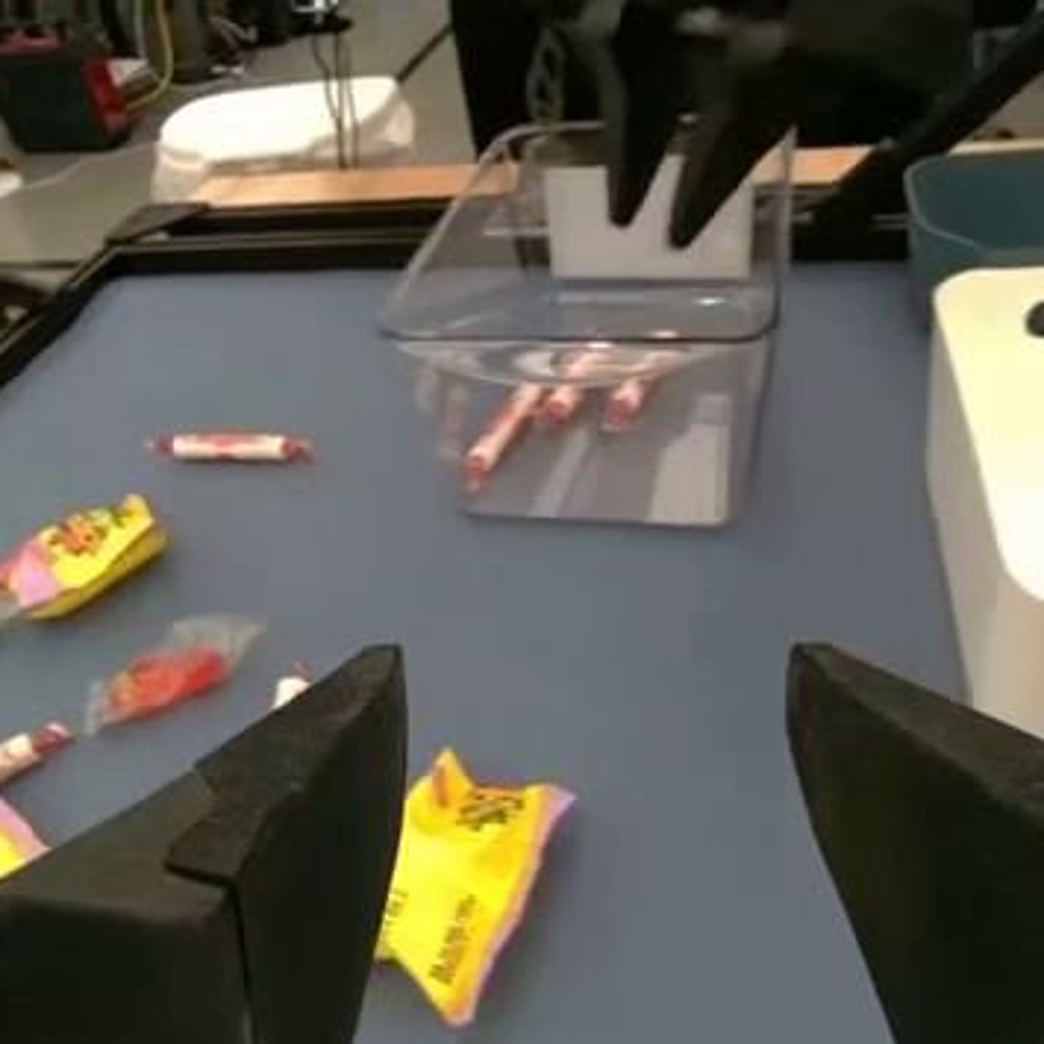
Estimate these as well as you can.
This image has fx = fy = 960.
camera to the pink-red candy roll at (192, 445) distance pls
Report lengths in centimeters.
50.2 centimetres
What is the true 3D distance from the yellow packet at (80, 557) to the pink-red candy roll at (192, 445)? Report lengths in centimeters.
9.7 centimetres
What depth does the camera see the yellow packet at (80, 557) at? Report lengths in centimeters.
42.8 centimetres
